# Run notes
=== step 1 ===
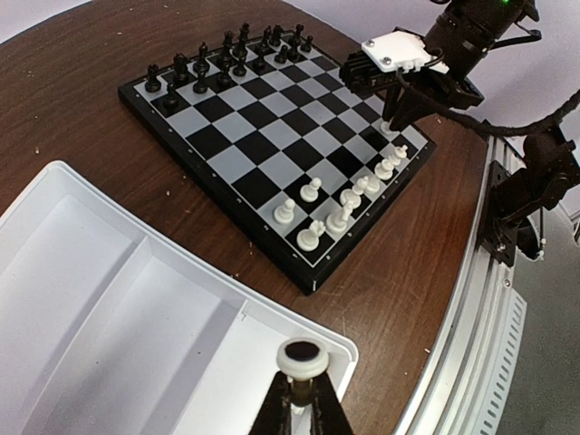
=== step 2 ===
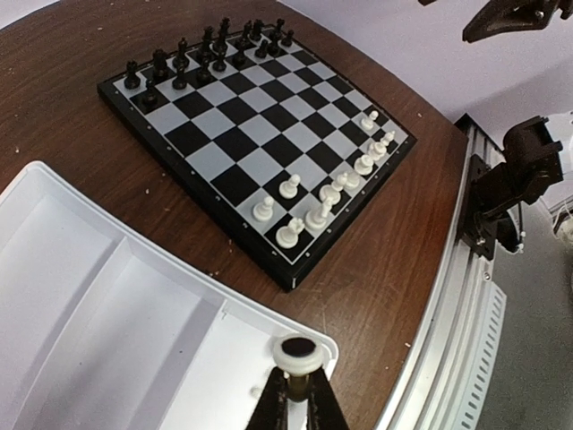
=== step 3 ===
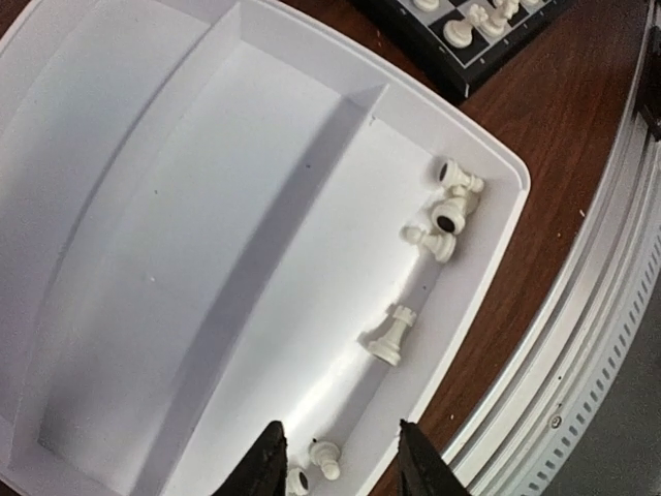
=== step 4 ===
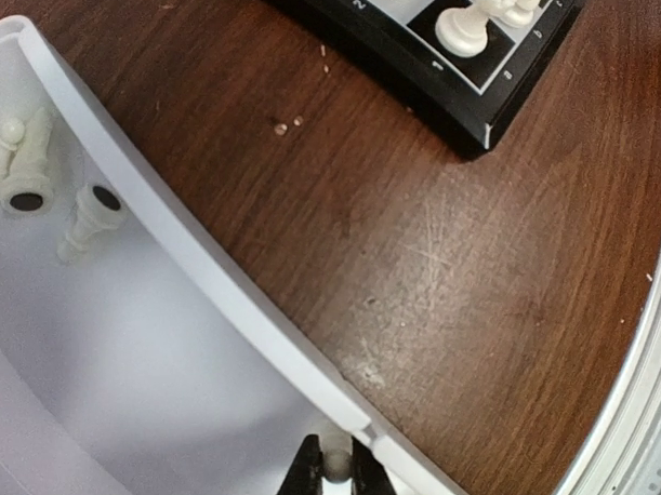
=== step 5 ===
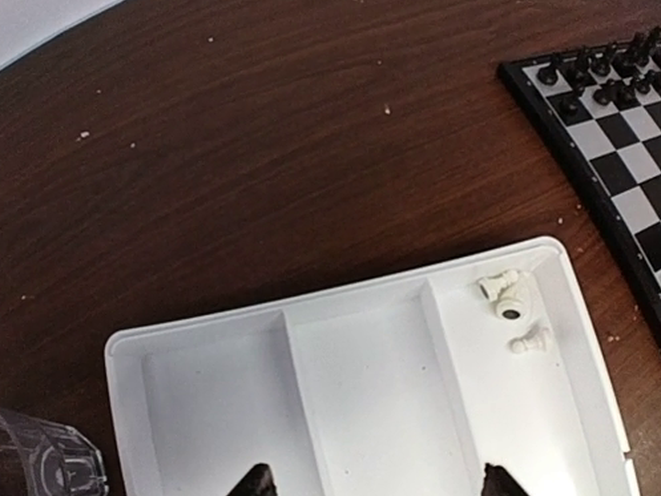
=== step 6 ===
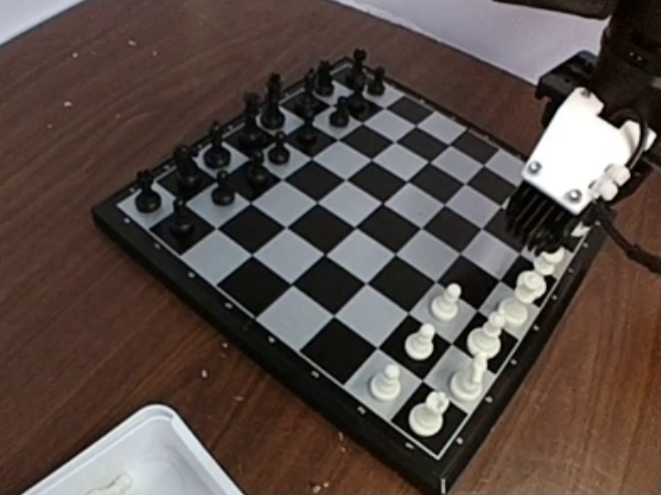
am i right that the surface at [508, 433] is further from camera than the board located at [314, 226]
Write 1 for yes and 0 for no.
0
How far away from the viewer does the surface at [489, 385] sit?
0.306 m.
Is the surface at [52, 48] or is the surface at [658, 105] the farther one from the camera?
The surface at [52, 48].
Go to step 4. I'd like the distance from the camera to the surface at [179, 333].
0.097 m.
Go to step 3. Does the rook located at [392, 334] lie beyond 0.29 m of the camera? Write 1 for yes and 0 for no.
0
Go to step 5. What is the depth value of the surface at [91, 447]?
0.238 m.
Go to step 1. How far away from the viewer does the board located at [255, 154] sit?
0.269 m.
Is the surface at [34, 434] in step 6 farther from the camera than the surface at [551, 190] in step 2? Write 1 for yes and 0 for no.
0
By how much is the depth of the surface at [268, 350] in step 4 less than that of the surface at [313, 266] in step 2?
0.177 m.
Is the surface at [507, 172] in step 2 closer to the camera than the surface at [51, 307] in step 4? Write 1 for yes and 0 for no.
0
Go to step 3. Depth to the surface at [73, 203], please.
0.138 m.
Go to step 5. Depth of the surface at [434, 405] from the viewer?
0.243 m.
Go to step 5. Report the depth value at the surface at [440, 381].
0.248 m.
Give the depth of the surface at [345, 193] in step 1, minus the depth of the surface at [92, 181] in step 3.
0.131 m.
